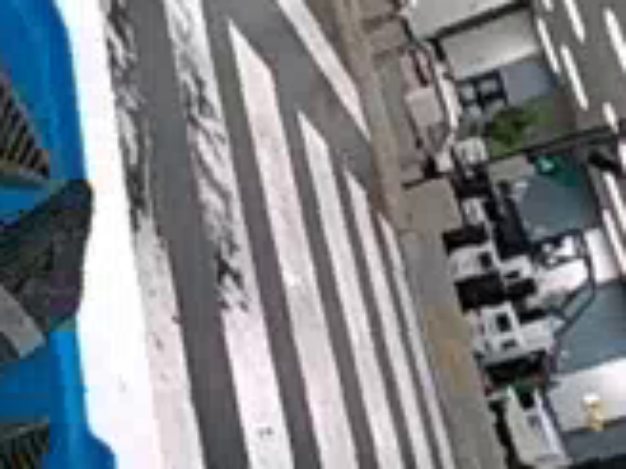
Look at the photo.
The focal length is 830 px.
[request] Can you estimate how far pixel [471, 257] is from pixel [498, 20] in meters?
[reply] 2.7 m
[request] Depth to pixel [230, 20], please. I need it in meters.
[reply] 4.1 m
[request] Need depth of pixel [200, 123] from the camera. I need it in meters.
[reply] 3.2 m
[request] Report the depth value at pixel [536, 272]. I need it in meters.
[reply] 10.1 m
